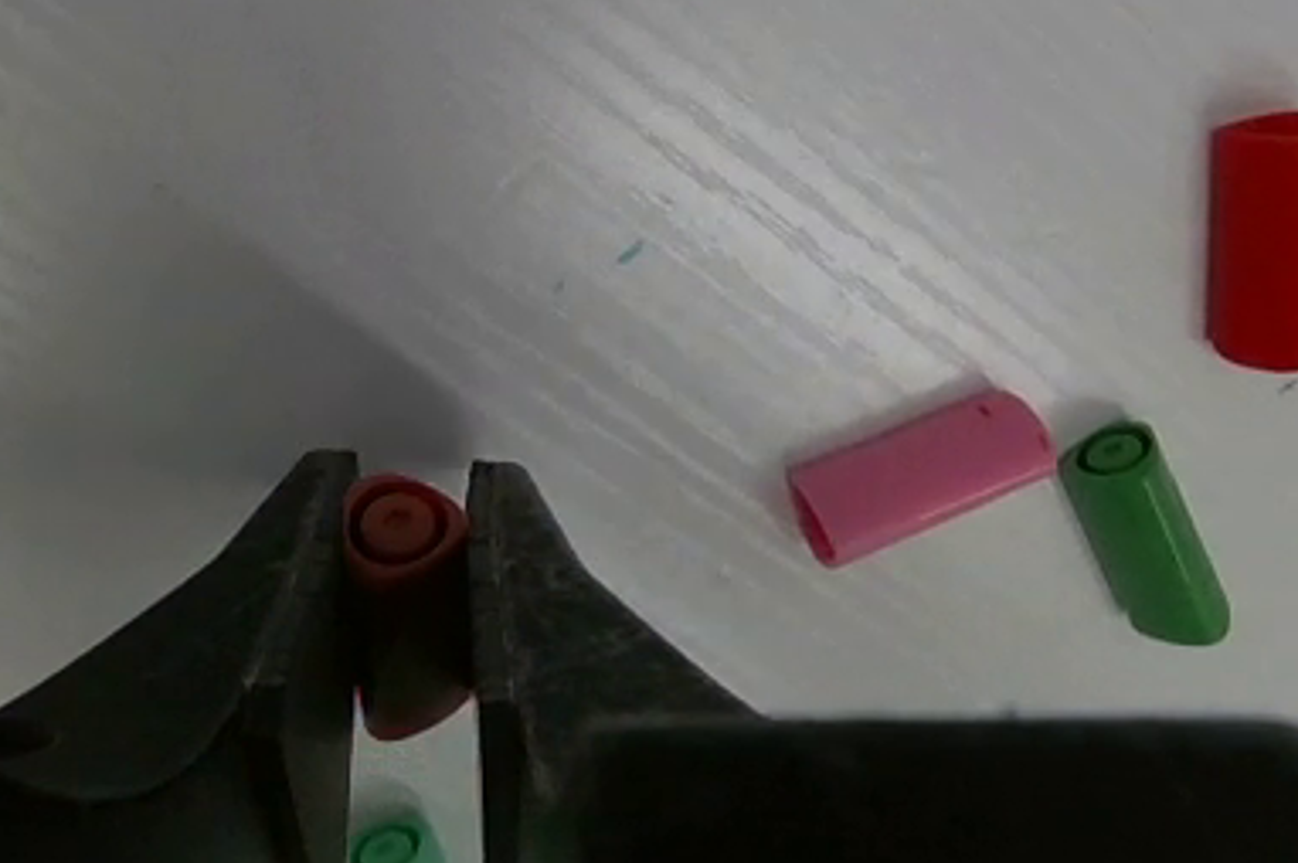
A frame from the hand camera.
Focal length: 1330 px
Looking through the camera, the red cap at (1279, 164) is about 152 mm away.
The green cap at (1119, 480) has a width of 13 mm.
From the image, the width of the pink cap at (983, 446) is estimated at 12 mm.
